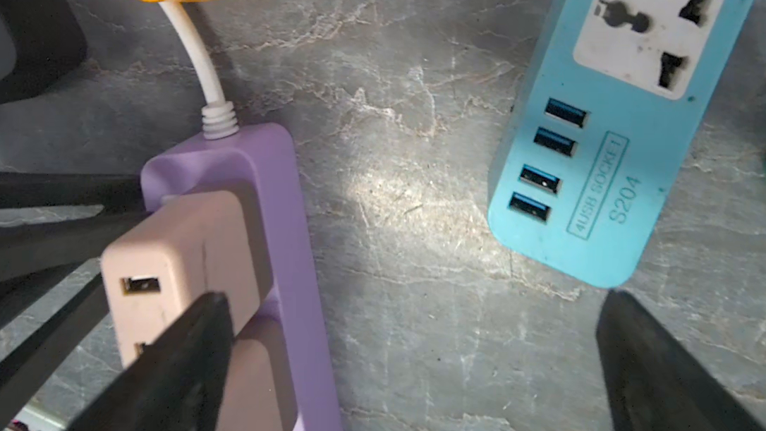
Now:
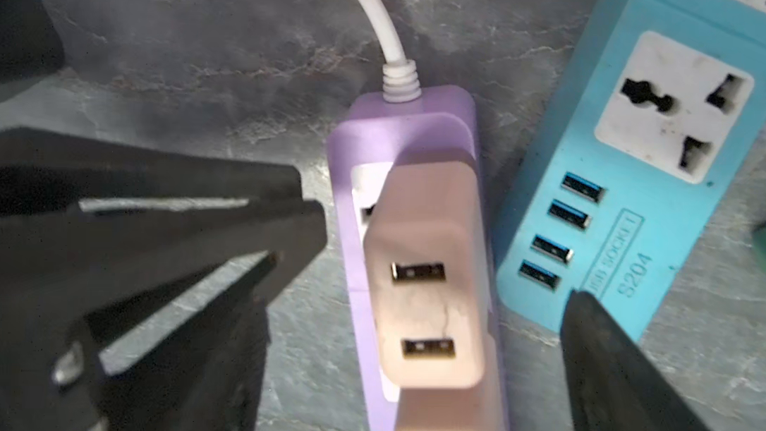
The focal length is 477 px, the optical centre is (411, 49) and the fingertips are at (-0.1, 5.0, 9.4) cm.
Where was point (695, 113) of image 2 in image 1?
[669, 28]
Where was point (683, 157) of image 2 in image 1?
[663, 74]
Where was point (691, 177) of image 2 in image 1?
[672, 93]
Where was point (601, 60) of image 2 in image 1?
out of view
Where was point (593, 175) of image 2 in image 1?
[575, 99]
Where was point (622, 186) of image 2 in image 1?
[604, 108]
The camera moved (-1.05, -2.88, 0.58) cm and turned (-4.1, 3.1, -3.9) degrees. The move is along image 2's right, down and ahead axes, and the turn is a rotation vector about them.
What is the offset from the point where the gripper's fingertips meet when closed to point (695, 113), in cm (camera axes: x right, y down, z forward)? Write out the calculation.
In image 1: (669, 28)
Lens distortion: small
Without the rotation = (669, 28) rotated by (4.1, -3.1, 3.9) degrees = (640, 11)
Disparity in y = 11 − 113 = -102 px
Pixels from centre = 11 − 49 = -38 px
Depth = (focal length × move down − pixels from centre × move ahead) ÷ disparity = (477 × (-2.88) − (-38) × 0.58) ÷ (-102) = (-1373.76 − (-22.04)) ÷ (-102) = -1351.72 ÷ (-102) = 13.3 cm
Right of the camera = (x − centre x) × depth ÷ focal length = (695 − 411) × 13.3 ÷ 477 = 7.9 cm
Down from the camera = (y − centre y) × depth ÷ focal length = (113 − 49) × 13.3 ÷ 477 = 1.8 cm
Offset = (right, down, depth) − fingertips = (7.9, 1.8, 13.3) − (-0.1, 5.0, 9.4) = (8.0, -3.2, 3.9) cm
Is that point where the fingertips would close? no
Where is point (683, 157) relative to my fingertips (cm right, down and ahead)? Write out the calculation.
In image 1: (663, 74)
Lens distortion: small
Without the rotation = (663, 74) rotated by (4.1, -3.1, 3.9) degrees = (629, 55)
Disparity in y = 55 − 157 = -102 px
Pixels from centre = 55 − 49 = 6 px
Depth = (focal length × move down − pixels from centre × move ahead) ÷ disparity = (477 × (-2.88) − 6 × 0.58) ÷ (-102) = (-1373.76 − 3.48) ÷ (-102) = -1377.24 ÷ (-102) = 13.5 cm
Right of the camera = (x − centre x) × depth ÷ focal length = (683 − 411) × 13.5 ÷ 477 = 7.7 cm
Down from the camera = (y − centre y) × depth ÷ focal length = (157 − 49) × 13.5 ÷ 477 = 3.1 cm
Offset = (right, down, depth) − fingertips = (7.7, 3.1, 13.5) − (-0.1, 5.0, 9.4) = (7.8, -1.9, 4.1) cm
Is that point where the fingertips would close? no
